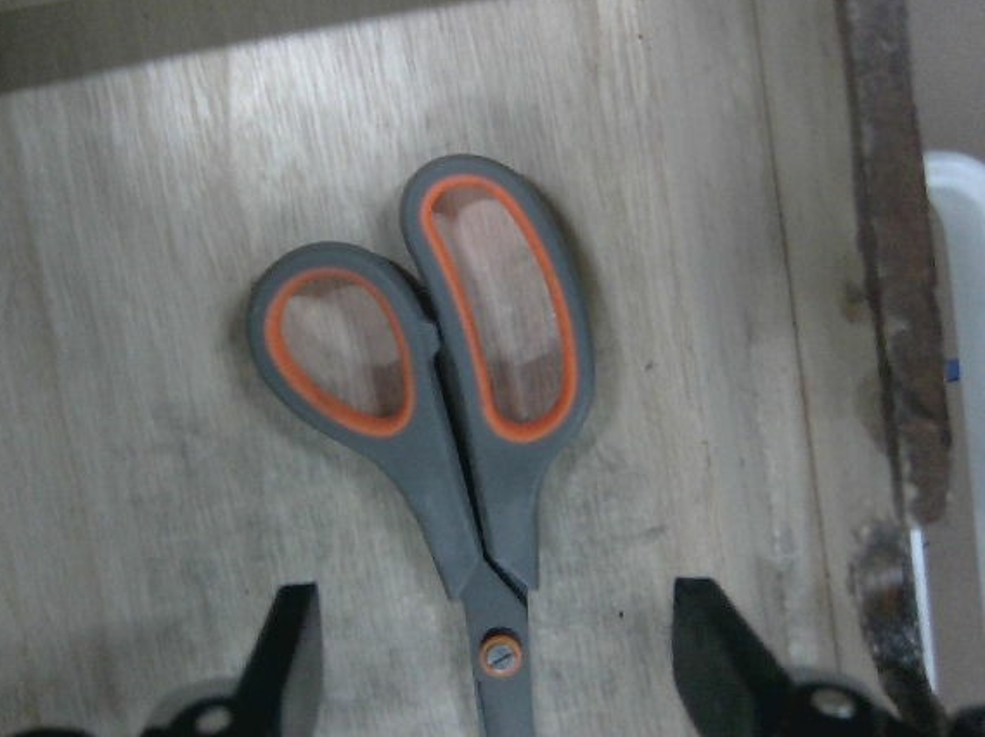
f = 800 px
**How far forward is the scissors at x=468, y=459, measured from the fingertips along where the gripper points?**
Roughly 3.6 centimeters ahead of the tips.

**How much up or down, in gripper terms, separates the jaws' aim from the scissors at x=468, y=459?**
Offset is 2.3 centimeters up.

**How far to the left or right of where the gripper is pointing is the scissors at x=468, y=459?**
Looks like 0.4 centimeters left.

